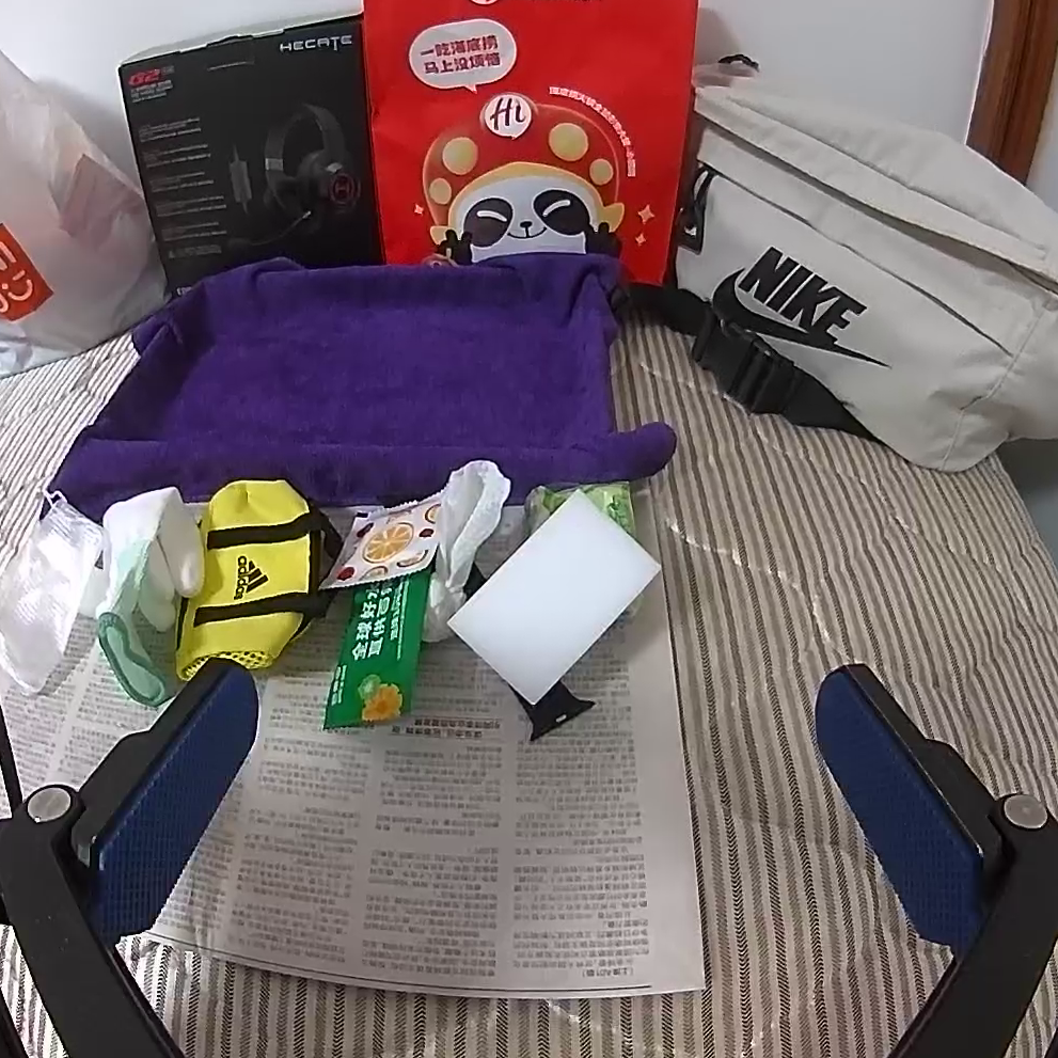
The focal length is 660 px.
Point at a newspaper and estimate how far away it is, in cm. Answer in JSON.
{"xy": [440, 852], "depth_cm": 23.1}
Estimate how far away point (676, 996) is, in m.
0.190
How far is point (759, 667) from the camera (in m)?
0.297
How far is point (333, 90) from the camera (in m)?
0.403
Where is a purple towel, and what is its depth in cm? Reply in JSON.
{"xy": [365, 382], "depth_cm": 43.9}
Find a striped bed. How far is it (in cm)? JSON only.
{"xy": [846, 564], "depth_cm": 34.2}
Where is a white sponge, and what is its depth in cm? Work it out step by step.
Location: (557, 596)
Edges: (489, 665), (621, 528)
Span in pixels = √((621 - 489)² + (665 - 528)²) = 190 px
True span ≈ 8.1 cm
Depth = focal length · true span / span in pixels = 660 · 8.1 / 190 = 28.1 cm
